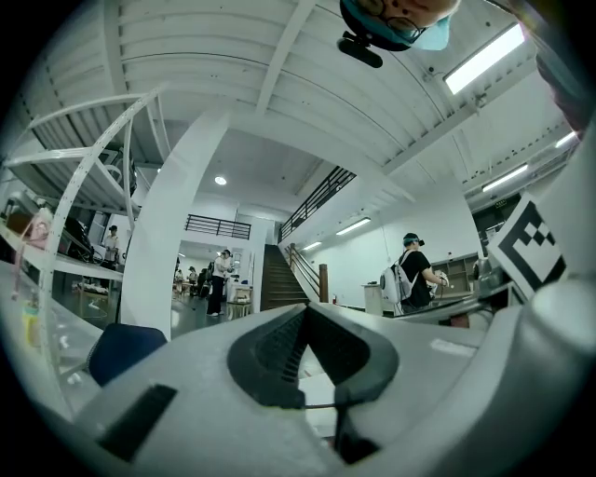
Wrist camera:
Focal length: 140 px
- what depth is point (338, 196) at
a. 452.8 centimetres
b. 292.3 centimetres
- b. 292.3 centimetres
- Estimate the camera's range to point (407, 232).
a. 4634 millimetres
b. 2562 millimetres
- b. 2562 millimetres
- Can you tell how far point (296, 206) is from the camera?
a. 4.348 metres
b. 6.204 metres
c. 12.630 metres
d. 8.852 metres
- b. 6.204 metres
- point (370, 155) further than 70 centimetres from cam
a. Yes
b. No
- a. Yes
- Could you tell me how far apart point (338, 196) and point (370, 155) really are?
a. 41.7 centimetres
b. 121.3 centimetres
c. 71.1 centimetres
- b. 121.3 centimetres
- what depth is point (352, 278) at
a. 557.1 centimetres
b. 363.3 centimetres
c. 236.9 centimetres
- b. 363.3 centimetres
